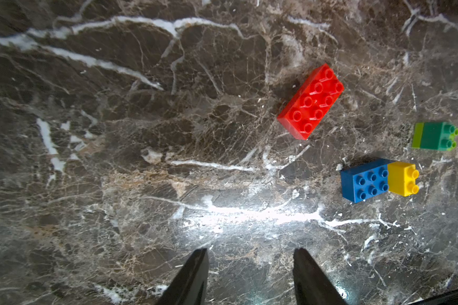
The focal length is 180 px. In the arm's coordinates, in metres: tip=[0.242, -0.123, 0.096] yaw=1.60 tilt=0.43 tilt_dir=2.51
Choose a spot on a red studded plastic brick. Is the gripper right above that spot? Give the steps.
Red studded plastic brick: pixel (310, 104)
Spot straight below the gripper: (226, 198)
Offset right in the image ≈ 0.077 m
Offset up in the image ≈ 0.087 m
Image right, in the arm's axes = (cos(yaw), sin(yaw)) = (cos(1.60), sin(1.60)) = (-0.029, 1.000)
Image up, in the arm's axes = (-sin(yaw), cos(yaw)) = (-1.000, -0.029)
Move = offset right × image right + offset up × image up = 0.077 × (-0.029, 1.000) + 0.087 × (-1.000, -0.029) = (-0.089, 0.074) m
Goal = tip + move = (0.242, -0.123) + (-0.089, 0.074) = (0.153, -0.049) m
Length of the move = √((-0.089)² + 0.074²) = 0.116 m
Lined up (within 0.02 m)? 0.116 ≥ 0.02, so no
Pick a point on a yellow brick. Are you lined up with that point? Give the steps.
Yellow brick: pixel (403, 173)
Spot straight below the gripper: (226, 198)
Offset right in the image ≈ 0.186 m
Offset up in the image ≈ 0.022 m
Image right, in the arm's axes = (cos(yaw), sin(yaw)) = (cos(1.60), sin(1.60)) = (-0.029, 1.000)
Image up, in the arm's axes = (-sin(yaw), cos(yaw)) = (-1.000, -0.029)
Move = offset right × image right + offset up × image up = 0.186 × (-0.029, 1.000) + 0.022 × (-1.000, -0.029) = (-0.027, 0.185) m
Goal = tip + move = (0.242, -0.123) + (-0.027, 0.185) = (0.215, 0.062) m
Length of the move = √((-0.027)² + 0.185²) = 0.187 m
Lined up (within 0.02 m)? 0.187 ≥ 0.02, so no
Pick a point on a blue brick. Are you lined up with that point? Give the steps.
Blue brick: pixel (364, 179)
Spot straight below the gripper: (226, 198)
Offset right in the image ≈ 0.149 m
Offset up in the image ≈ 0.014 m
Image right, in the arm's axes = (cos(yaw), sin(yaw)) = (cos(1.60), sin(1.60)) = (-0.029, 1.000)
Image up, in the arm's axes = (-sin(yaw), cos(yaw)) = (-1.000, -0.029)
Move = offset right × image right + offset up × image up = 0.149 × (-0.029, 1.000) + 0.014 × (-1.000, -0.029) = (-0.018, 0.149) m
Goal = tip + move = (0.242, -0.123) + (-0.018, 0.149) = (0.224, 0.026) m
Length of the move = √((-0.018)² + 0.149²) = 0.150 m
Lined up (within 0.02 m)? 0.150 ≥ 0.02, so no
